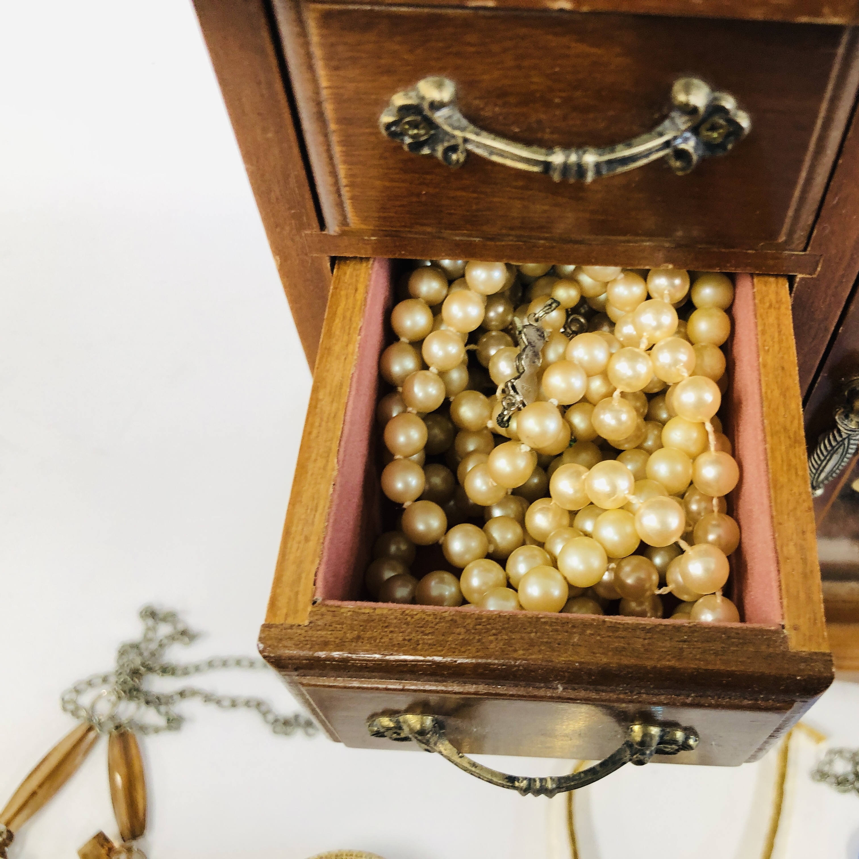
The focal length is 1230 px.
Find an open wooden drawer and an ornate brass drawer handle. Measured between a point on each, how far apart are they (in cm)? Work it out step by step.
Open wooden drawer: pixel (540, 648), depth ~ 21.0 cm
Ornate brass drawer handle: pixel (584, 164), depth ~ 21.3 cm
Gap in the image plane ~ 8.4 cm
Depth gap = 21.3 - 21.0 = 0.3 cm
Distance = sqrt(gap in the image plane**2 + depth gap**2) = sqrt(8.4**2 + 0.3**2) = 8.4 cm
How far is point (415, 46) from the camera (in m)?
0.204
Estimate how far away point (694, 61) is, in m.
0.205
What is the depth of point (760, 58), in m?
0.205
